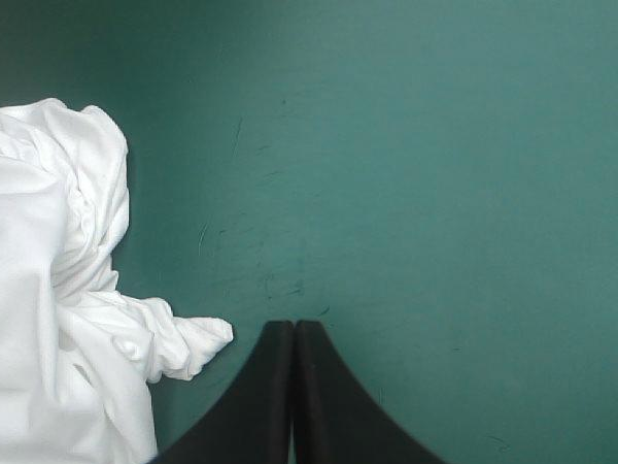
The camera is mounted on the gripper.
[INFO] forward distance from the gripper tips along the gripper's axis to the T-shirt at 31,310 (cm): 16
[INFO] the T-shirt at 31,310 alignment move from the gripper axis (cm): left by 15; down by 8
